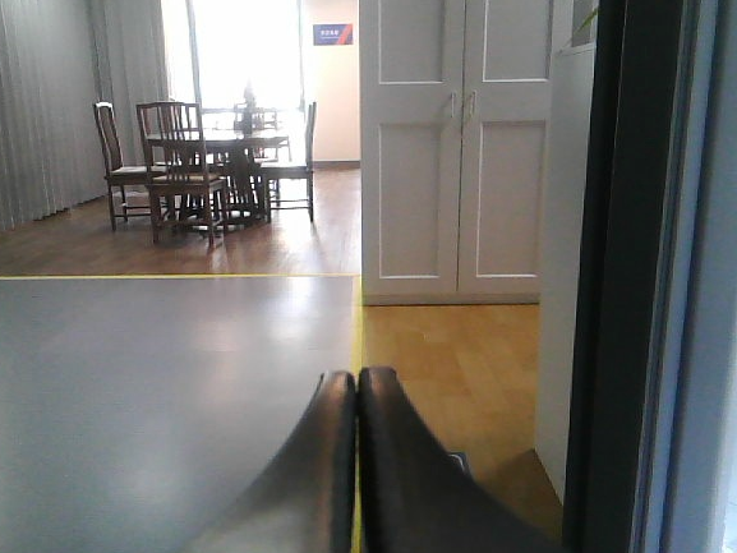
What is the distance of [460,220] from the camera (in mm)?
3192

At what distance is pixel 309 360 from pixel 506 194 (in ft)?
4.308

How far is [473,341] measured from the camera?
280.5 centimetres

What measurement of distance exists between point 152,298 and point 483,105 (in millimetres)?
2038

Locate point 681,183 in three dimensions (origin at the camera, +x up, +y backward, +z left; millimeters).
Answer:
(57, -389, -189)

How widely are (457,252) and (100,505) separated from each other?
2.055 meters

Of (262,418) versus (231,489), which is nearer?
(231,489)

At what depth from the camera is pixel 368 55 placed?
9.680 feet

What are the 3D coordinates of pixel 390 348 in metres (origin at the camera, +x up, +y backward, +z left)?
(-0.311, -2.759, -0.093)

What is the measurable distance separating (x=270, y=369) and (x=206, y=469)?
0.705 m

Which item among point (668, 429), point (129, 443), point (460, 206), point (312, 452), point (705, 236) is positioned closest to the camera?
point (312, 452)

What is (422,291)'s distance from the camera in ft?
10.860

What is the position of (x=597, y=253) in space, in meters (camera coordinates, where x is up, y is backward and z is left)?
(0.016, -0.448, -0.160)

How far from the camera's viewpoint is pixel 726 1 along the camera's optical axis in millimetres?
363

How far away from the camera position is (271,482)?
0.080 metres

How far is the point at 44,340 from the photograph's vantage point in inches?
115.18

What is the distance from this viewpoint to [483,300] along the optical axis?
3.309 m

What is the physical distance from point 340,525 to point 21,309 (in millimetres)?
3779

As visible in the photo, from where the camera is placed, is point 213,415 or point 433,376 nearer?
point 213,415

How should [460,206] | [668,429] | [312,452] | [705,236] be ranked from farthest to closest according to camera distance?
[460,206], [668,429], [705,236], [312,452]

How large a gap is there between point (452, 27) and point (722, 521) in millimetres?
2827

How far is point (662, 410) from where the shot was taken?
0.429 metres

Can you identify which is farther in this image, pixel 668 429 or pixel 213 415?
pixel 213 415
